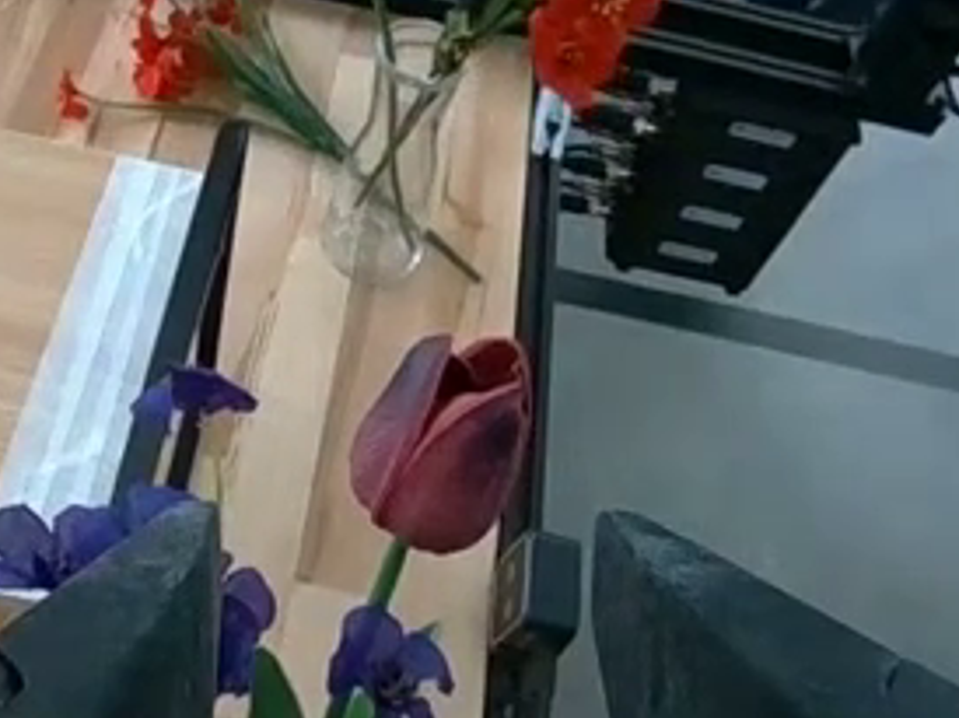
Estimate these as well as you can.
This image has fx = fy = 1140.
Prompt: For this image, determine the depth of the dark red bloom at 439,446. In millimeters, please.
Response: 226 mm.

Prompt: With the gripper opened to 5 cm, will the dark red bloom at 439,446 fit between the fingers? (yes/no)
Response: Yes.

